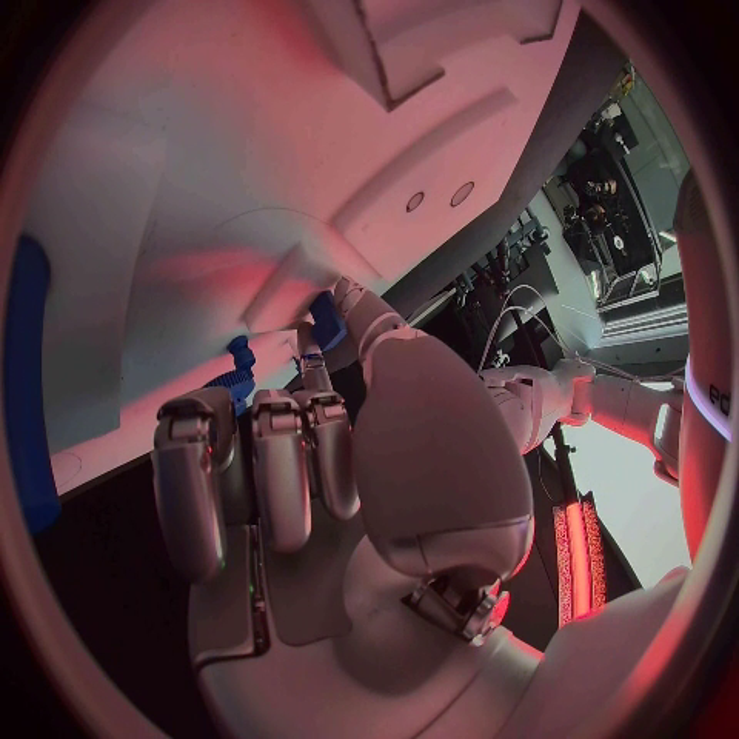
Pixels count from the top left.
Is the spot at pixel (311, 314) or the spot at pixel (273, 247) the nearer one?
The spot at pixel (273, 247)
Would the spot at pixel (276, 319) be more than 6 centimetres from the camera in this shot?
Yes
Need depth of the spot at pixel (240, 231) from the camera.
6.1 centimetres
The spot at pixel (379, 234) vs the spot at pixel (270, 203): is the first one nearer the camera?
No
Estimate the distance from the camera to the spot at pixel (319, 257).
9.7 centimetres
